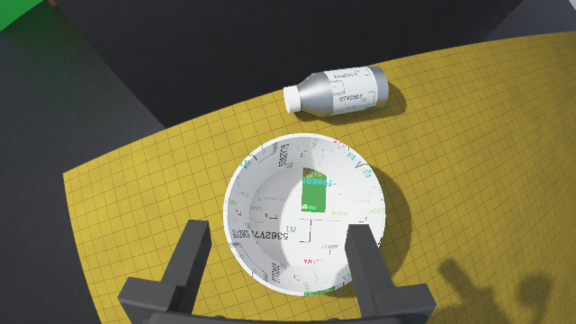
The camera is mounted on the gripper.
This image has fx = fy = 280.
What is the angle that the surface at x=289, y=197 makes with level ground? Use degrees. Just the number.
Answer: 0
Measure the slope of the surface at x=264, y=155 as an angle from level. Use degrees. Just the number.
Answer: 80
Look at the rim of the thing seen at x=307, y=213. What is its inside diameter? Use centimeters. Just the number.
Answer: 14.5
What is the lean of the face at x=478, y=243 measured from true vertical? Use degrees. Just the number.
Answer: 90
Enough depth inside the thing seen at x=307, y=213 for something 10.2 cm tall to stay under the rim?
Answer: no
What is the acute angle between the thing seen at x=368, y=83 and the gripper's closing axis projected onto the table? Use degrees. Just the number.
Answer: 14
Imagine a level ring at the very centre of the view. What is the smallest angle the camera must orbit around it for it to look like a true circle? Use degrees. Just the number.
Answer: 14
